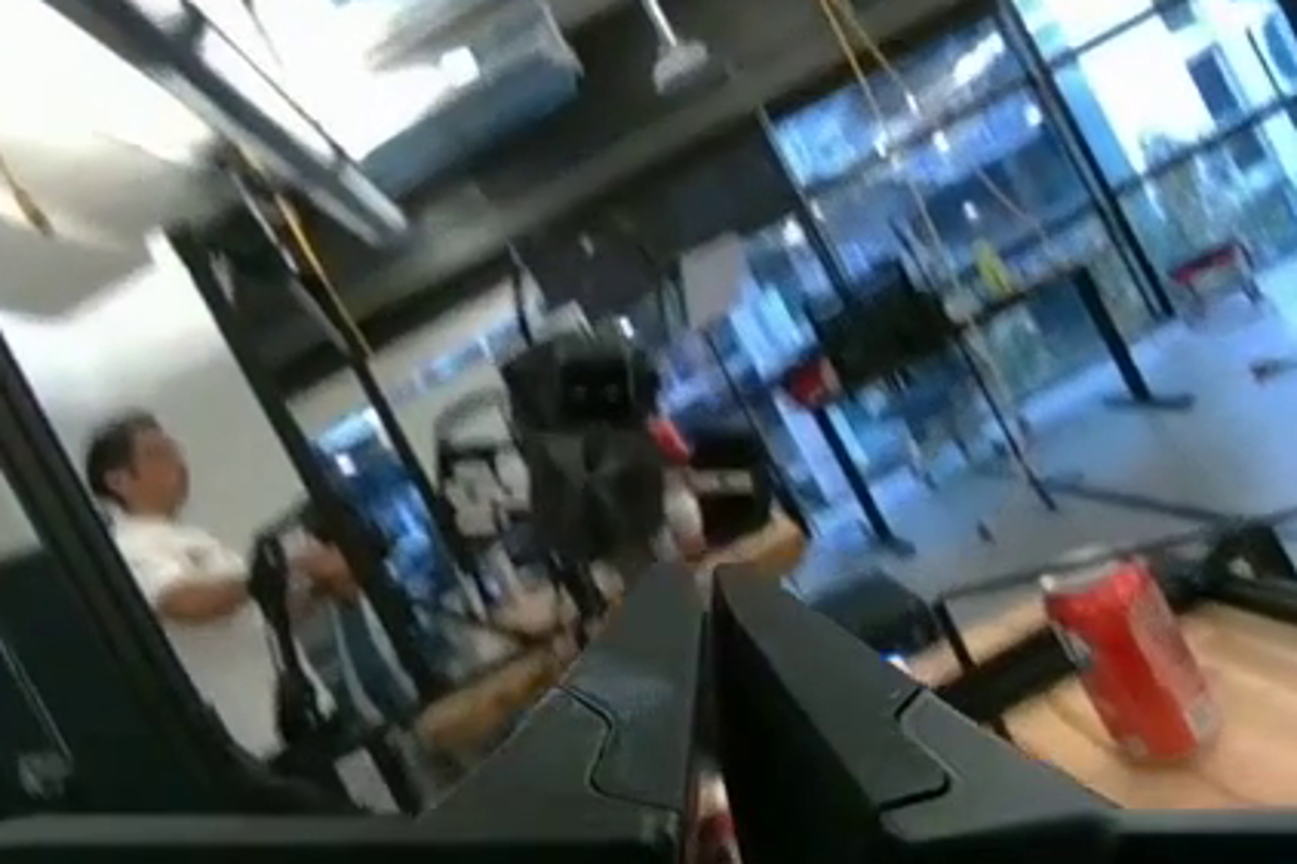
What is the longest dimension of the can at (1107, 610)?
approx. 10.9 centimetres
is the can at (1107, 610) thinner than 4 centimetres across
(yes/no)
no
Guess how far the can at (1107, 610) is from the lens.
approx. 49.9 centimetres
